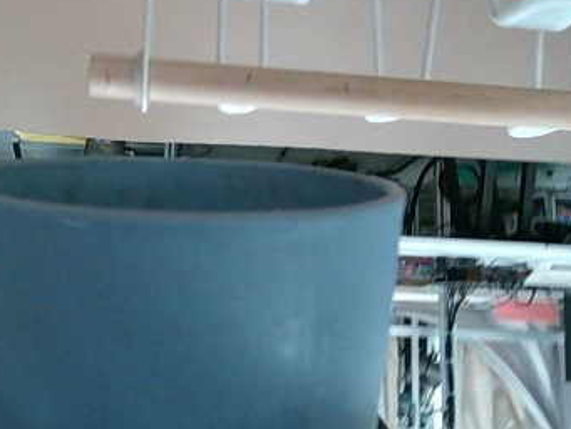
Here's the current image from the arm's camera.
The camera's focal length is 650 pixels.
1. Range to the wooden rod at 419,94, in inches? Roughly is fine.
9
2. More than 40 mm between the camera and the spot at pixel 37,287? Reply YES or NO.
YES
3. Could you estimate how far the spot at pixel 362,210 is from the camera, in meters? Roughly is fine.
0.09
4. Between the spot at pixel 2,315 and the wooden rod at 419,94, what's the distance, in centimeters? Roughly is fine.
17
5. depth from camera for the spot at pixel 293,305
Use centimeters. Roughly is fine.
9
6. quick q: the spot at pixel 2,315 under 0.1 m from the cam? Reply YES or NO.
YES
